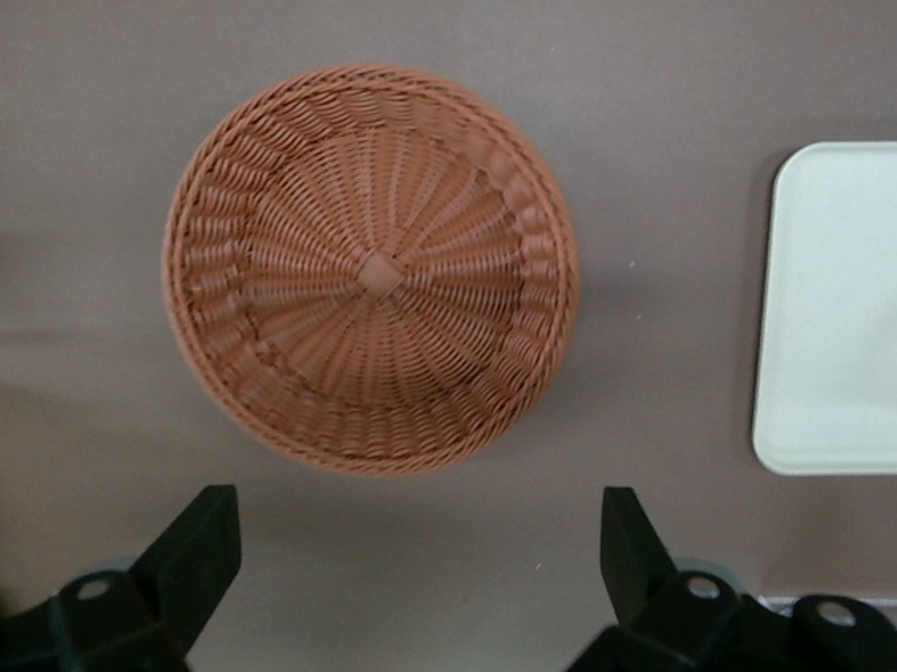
### For pointing straight at the basket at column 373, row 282, is the needed shift up or down in the camera frame?
up

### Could you tell me how far to the left or right the basket is from the fingers?
left: 61 mm

### Report the distance the basket lies ahead of the fingertips along the gripper's heading.
322 mm

